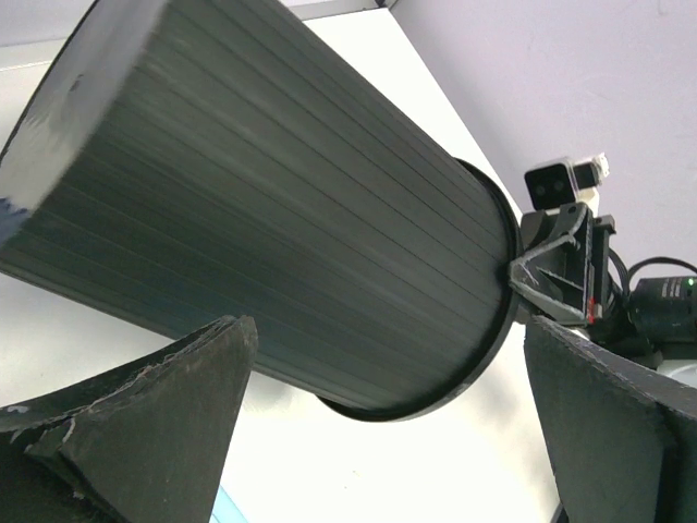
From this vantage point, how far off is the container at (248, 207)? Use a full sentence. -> The z-distance from the camera to the container at (248, 207) is 0.221 m.
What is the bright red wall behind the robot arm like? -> The wall isn't bright red; it is a pale greyish-lilac colour.
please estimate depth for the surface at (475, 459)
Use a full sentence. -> From the lens, the surface at (475, 459) is about 0.527 m away.
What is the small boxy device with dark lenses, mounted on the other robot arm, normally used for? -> It looks like a camera, which is normally used for capturing images.
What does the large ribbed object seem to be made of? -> Dark plastic
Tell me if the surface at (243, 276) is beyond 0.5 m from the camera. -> No
